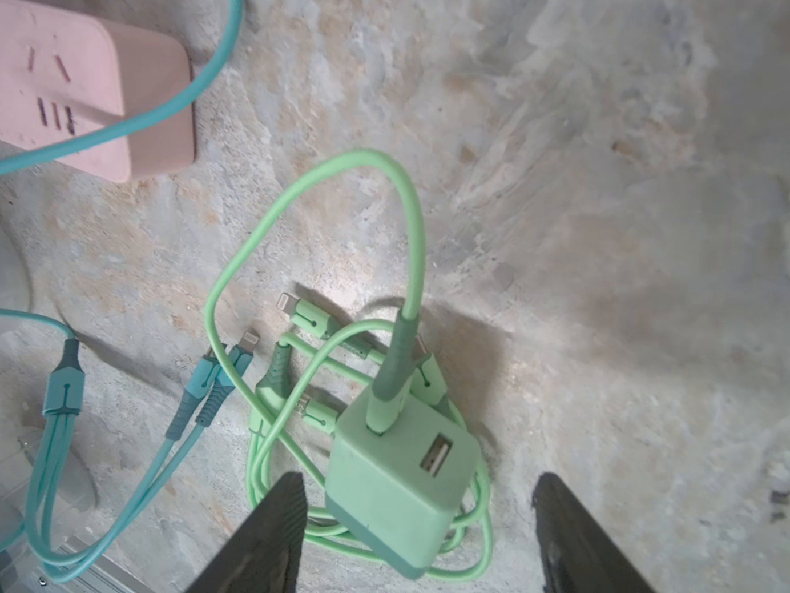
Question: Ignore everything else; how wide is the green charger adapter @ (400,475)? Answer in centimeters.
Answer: Approx. 3.9 centimeters

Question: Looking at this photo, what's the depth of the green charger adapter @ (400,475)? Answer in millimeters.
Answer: Approx. 106 millimeters

